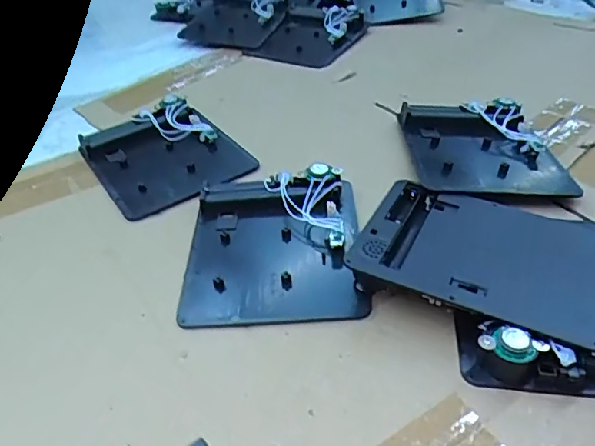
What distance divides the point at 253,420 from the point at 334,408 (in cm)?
3.9

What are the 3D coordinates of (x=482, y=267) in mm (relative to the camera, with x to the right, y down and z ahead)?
(104, 25, 302)

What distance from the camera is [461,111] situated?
457mm

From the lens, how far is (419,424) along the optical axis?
0.251 meters

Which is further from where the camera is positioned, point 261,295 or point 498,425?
point 261,295

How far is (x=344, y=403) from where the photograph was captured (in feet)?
0.858

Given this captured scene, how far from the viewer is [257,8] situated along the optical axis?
0.720 meters

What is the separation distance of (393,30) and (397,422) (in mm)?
592

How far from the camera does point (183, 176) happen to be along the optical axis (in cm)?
42.6

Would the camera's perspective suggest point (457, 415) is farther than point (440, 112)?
No

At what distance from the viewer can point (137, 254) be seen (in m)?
0.357

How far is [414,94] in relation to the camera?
33.77 inches

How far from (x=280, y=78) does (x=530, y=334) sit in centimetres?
41.5

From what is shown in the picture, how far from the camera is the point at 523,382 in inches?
10.36

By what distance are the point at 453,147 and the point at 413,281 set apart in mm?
192

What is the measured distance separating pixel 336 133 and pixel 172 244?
0.295 m

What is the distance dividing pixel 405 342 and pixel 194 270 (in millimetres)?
138

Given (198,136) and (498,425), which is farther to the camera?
(198,136)

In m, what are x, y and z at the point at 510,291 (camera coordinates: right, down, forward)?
(0.114, 0.037, 0.289)

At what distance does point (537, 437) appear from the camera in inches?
9.66

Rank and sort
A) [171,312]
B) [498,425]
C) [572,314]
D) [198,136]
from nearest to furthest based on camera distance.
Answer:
[498,425] → [572,314] → [171,312] → [198,136]

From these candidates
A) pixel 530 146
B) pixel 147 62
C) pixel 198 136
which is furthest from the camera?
pixel 147 62

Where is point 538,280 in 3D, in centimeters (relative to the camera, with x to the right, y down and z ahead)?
(13.6, 3.2, 30.3)
